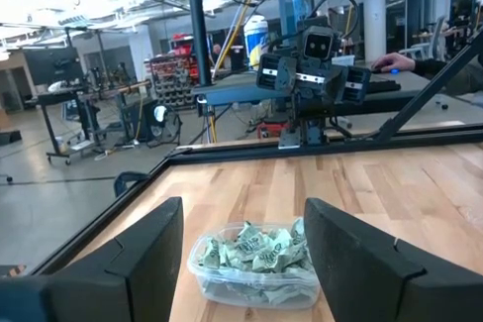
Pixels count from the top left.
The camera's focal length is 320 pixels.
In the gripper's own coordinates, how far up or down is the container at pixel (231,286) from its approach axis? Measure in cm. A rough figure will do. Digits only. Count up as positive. -16
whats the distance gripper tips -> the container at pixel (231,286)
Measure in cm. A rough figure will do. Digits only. 22
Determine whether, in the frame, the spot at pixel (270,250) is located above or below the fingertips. below
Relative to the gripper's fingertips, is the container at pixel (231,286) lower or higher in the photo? lower
